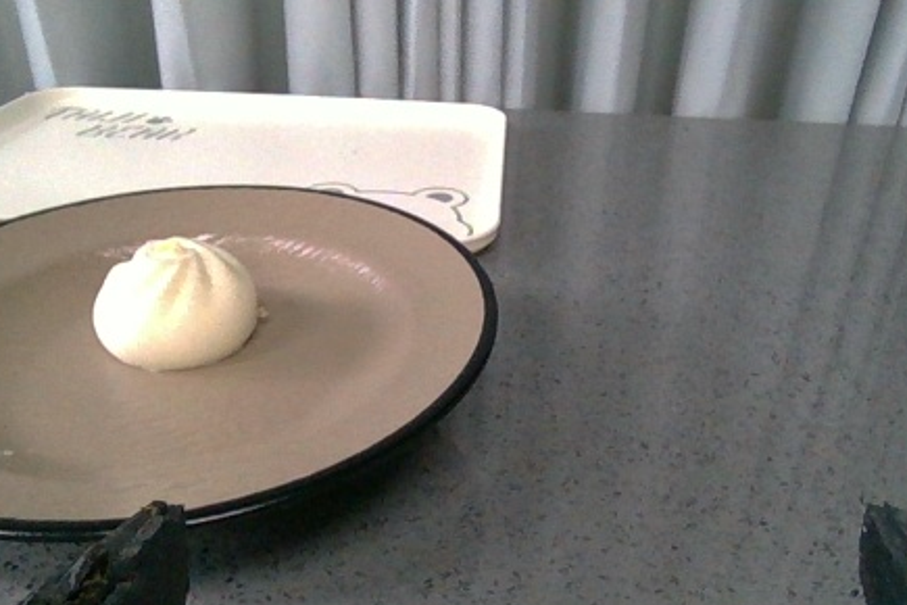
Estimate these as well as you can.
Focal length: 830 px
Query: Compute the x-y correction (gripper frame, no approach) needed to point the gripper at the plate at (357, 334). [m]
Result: It's 0.039 m to the left and 0.085 m down.
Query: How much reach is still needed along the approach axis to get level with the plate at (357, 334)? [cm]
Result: Estimated 19.8 cm.
